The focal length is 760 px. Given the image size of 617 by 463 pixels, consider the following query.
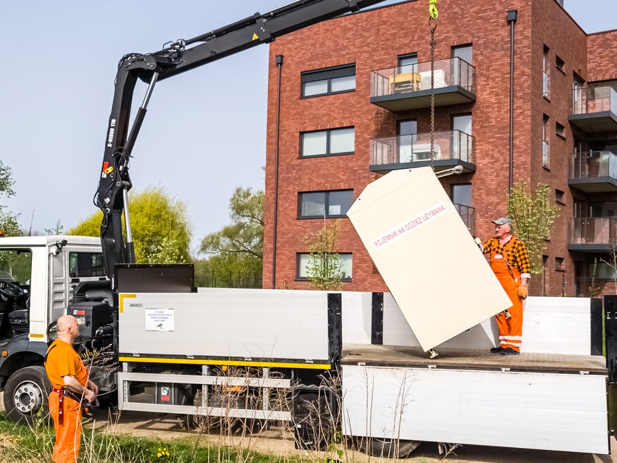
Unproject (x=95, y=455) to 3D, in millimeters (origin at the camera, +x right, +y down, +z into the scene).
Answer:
(-1602, 1683, 5710)

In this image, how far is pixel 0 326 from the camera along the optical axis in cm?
1027

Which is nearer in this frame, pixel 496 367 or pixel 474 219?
pixel 496 367

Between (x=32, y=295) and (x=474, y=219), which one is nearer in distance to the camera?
(x=32, y=295)

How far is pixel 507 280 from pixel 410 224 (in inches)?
60.8

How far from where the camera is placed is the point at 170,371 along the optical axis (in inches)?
364

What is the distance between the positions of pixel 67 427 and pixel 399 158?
70.6ft

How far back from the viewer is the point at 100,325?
9.86m

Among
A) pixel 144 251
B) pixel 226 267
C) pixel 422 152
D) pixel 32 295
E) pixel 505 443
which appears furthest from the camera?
pixel 226 267

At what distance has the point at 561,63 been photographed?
29.3 meters

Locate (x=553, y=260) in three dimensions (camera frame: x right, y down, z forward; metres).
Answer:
(8.82, 1.03, 27.76)

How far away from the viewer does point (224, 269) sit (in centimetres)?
5314

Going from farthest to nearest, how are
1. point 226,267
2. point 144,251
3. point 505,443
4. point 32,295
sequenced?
point 226,267 → point 144,251 → point 32,295 → point 505,443

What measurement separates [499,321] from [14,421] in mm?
6096

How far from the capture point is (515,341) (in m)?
8.76

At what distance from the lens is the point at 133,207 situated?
48271mm

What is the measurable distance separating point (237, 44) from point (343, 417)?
5.87 metres

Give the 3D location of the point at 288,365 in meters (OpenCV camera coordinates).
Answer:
(-0.22, 1.47, 8.42)

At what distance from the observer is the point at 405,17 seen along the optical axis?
1100 inches

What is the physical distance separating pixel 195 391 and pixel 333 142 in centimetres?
2075

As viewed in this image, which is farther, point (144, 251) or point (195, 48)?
point (144, 251)

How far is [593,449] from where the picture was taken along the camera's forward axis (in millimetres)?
7248

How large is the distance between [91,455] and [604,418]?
470cm
